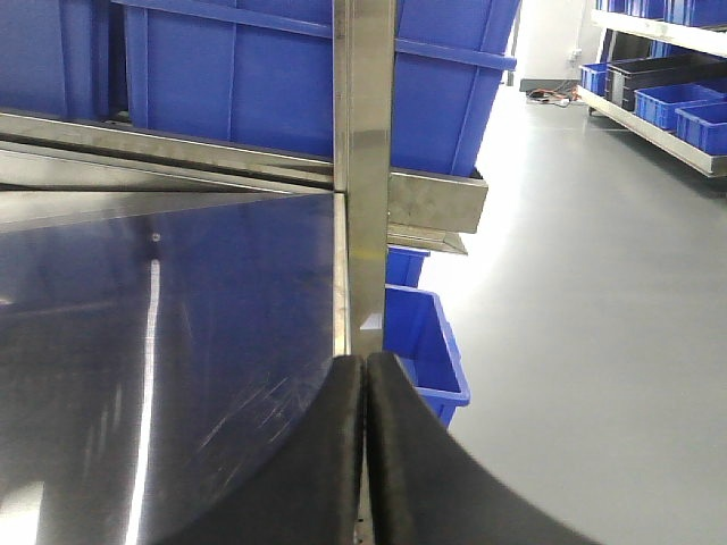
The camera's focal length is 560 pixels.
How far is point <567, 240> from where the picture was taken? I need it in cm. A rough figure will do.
241 cm

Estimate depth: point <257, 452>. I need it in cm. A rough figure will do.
30 cm

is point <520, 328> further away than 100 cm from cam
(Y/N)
Y

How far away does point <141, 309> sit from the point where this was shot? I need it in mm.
422 mm

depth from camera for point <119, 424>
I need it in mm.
316 mm

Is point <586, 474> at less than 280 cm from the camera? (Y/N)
Y

